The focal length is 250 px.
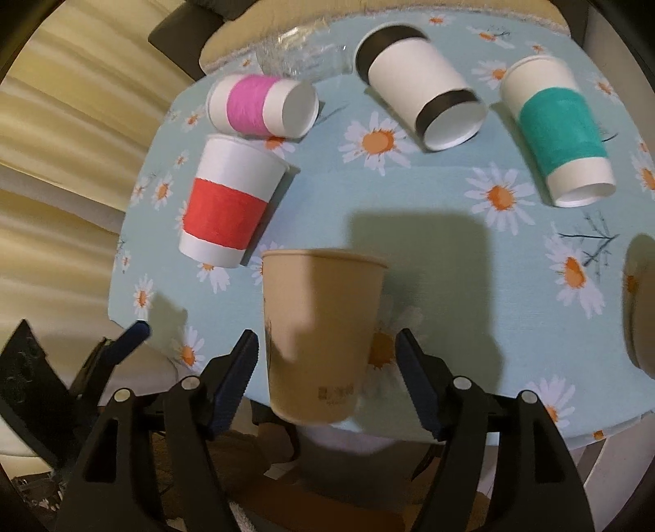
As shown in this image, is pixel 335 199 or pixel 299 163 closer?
pixel 335 199

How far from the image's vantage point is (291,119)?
0.18 meters

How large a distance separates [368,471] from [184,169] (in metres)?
0.75

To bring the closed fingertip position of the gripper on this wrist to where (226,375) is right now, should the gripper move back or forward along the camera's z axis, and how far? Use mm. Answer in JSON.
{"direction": "back", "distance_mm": 48}

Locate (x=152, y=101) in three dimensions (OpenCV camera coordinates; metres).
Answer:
(-0.683, -0.674, 0.642)

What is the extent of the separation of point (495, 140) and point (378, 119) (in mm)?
100

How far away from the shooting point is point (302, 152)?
0.20m

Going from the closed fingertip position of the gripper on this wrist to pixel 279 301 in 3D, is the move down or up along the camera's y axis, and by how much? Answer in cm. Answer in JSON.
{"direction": "up", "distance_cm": 2.3}

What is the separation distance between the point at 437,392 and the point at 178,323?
25.1cm

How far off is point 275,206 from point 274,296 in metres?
0.11

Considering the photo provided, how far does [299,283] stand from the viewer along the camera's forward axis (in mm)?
109

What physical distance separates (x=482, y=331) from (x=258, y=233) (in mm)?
184

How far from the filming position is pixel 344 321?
0.11m

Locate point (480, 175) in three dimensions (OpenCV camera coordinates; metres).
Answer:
(0.110, -0.067, 0.142)

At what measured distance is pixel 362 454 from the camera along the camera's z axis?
0.51m

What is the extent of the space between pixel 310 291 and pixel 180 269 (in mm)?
203

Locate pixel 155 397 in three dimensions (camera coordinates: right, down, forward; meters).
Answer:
(-0.065, 0.049, 0.072)

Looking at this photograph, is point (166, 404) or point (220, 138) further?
point (220, 138)

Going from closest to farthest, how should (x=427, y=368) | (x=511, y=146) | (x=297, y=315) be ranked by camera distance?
(x=427, y=368) < (x=297, y=315) < (x=511, y=146)

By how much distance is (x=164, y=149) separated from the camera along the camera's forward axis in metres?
0.33

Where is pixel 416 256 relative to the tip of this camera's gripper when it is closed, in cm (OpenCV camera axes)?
(5.7, -4.6, 2.4)

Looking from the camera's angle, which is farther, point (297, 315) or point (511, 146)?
point (511, 146)

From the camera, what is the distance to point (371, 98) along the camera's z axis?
0.19 metres

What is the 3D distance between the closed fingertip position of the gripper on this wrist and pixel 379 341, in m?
0.04

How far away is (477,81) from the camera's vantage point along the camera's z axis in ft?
0.49

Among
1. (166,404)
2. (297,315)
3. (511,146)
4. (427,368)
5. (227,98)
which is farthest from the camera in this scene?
(227,98)

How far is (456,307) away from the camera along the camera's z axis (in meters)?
0.14
